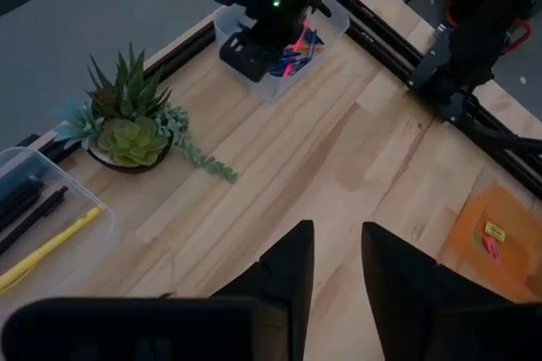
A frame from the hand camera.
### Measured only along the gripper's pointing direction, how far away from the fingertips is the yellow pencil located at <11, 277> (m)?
The yellow pencil located at <11, 277>: 0.20 m.

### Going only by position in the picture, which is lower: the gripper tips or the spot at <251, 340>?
In the picture, the spot at <251, 340> appears lower than the gripper tips.

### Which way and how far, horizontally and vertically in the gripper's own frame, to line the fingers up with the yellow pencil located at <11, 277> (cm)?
It's 35 cm to the left and 17 cm down in the gripper's frame.

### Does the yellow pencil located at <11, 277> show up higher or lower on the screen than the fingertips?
The yellow pencil located at <11, 277> is lower in the shot.

